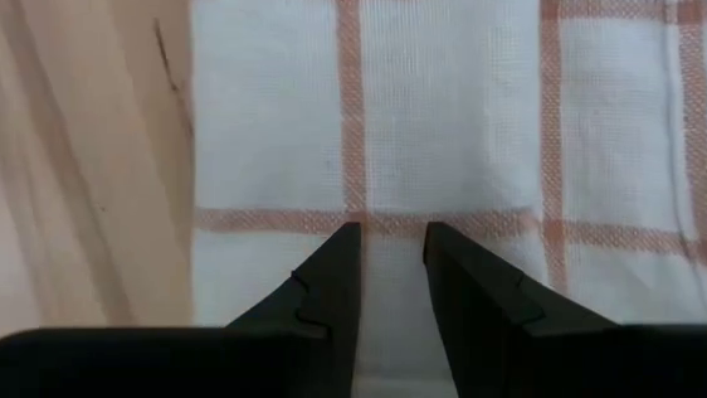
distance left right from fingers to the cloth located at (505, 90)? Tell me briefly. Best guess: 1.2 inches to the right.
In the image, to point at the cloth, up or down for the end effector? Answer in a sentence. I'd say up.
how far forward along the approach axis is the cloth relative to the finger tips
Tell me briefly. Roughly 0.7 inches.
